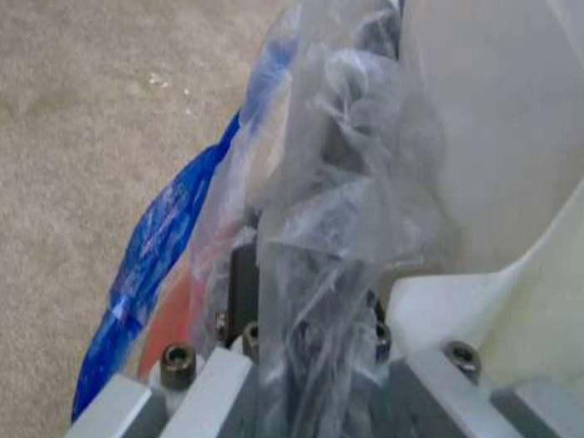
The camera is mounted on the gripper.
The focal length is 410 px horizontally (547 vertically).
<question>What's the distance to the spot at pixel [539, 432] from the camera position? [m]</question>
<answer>Approximately 0.08m.</answer>
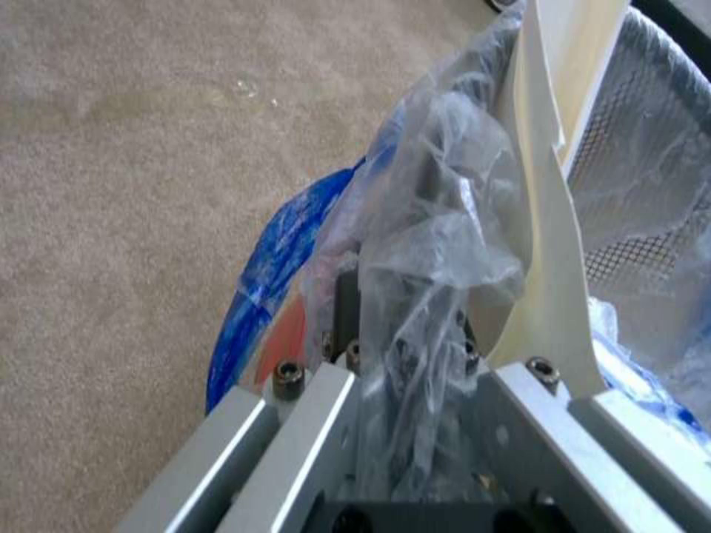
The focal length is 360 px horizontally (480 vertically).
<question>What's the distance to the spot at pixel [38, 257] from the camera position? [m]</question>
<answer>Approximately 0.36m.</answer>
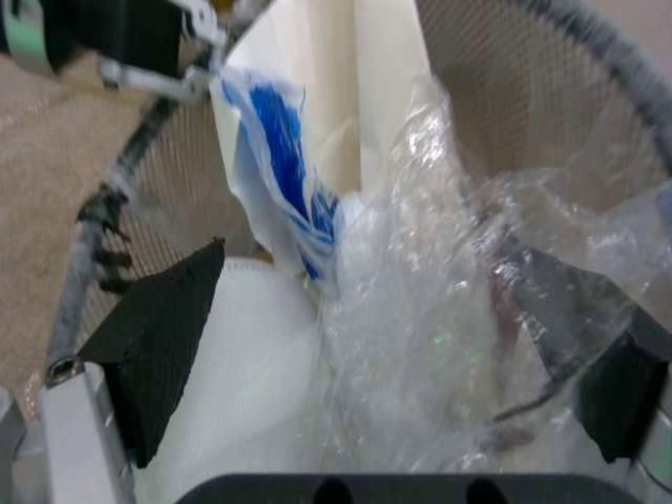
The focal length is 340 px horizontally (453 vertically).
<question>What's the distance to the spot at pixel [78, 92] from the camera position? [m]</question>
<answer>Approximately 0.90m.</answer>
